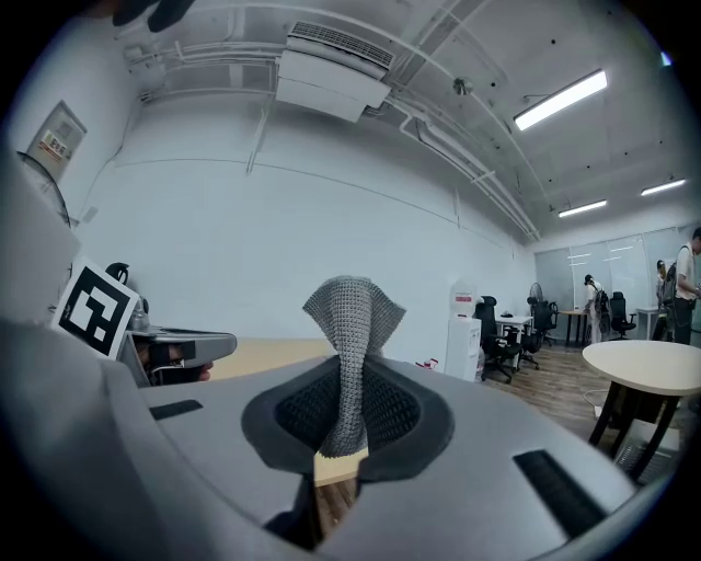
> Please report the distance between the lens and the grey knitted cloth near (352, 340).
0.10 meters.
> Quick one: depth of the point at (308, 273)?
1.27 meters.
> Quick sanity check: the point at (250, 289) more than 0.49 meters out from the camera? (Y/N)
Y.
> Let me know whether the point at (466, 300) is farther from the camera than 0.9 meters. (Y/N)
Y.
